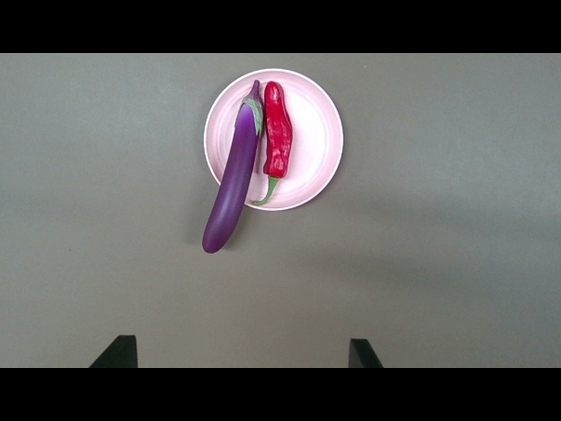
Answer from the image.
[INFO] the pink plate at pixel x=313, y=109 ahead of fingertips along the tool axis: 37 centimetres
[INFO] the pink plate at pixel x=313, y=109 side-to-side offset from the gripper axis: 8 centimetres to the right
